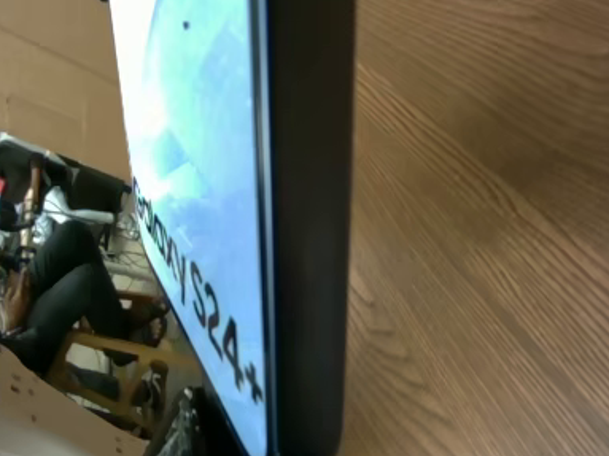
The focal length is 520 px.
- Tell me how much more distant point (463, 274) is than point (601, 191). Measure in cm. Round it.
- 7 centimetres
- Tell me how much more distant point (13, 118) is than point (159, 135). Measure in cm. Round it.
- 64 centimetres
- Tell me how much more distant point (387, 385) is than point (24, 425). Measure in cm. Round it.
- 17 centimetres
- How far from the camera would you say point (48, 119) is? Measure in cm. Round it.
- 74 centimetres
